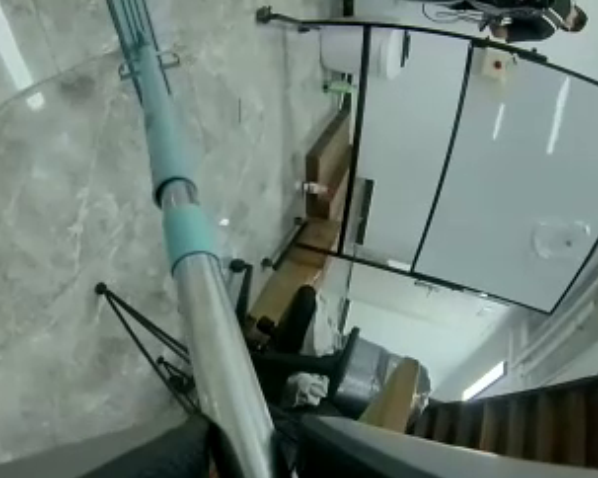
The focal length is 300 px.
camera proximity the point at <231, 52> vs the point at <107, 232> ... the point at <107, 232>
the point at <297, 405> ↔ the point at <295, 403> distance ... 10 mm
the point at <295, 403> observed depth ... 998 mm
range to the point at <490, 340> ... 3817 mm
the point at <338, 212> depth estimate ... 2431 mm
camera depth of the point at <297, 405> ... 994 mm
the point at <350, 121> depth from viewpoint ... 2758 mm
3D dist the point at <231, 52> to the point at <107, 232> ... 786 mm
